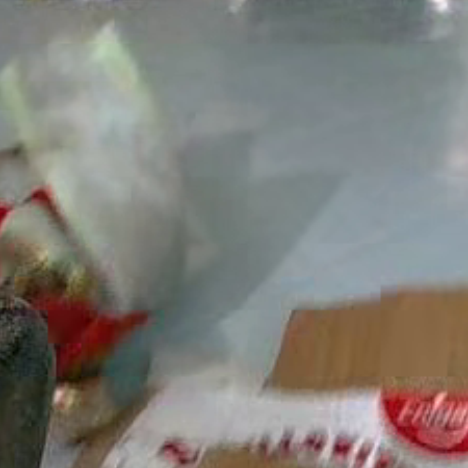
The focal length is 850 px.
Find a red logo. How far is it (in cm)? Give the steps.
Pixel: (444, 423)
Edges: (447, 454), (450, 394)
Span in pixels = √((450 − 447)² + (454 − 394)²) = 60 px
Real span ≈ 1.6 cm
Depth = focal length × real span ÷ span in pixels = 850 × 1.6 ÷ 60 = 22.7 cm
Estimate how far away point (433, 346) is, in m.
0.232
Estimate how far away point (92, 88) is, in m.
0.287
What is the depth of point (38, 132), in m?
0.279
